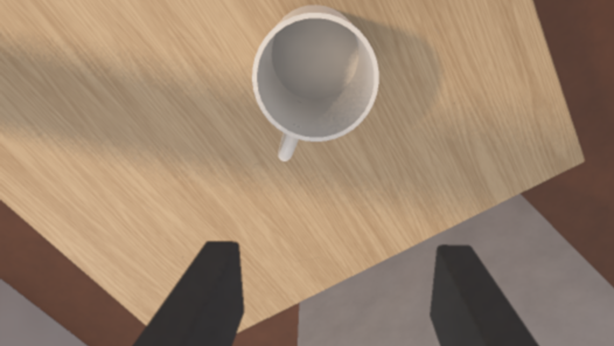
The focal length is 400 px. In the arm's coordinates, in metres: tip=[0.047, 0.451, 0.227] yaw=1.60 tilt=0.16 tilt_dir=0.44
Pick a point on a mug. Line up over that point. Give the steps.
Mug: at (314, 76)
Where the gripper would land: (320, 75)
Error right in the picture: about -0.005 m
Error up in the picture: about -0.001 m
Picture right, in the arm's axes = (cos(yaw), sin(yaw)) = (cos(1.60), sin(1.60)) = (-0.029, 1.000)
Picture up, in the arm's axes = (-sin(yaw), cos(yaw)) = (-1.000, -0.029)
Move = error right * picture right + error up * picture up = -0.005 * (-0.029, 1.000) + (-0.001) * (-1.000, -0.029) = (0.001, -0.005) m
Target = tip + move = (0.047, 0.451) + (0.001, -0.005) = (0.048, 0.446) m
Distance to move = sqrt(0.001^2 + (-0.005)^2) = 0.005 m
Lined up before the move (within 0.02 m)? 0.005 < 0.02, so yes
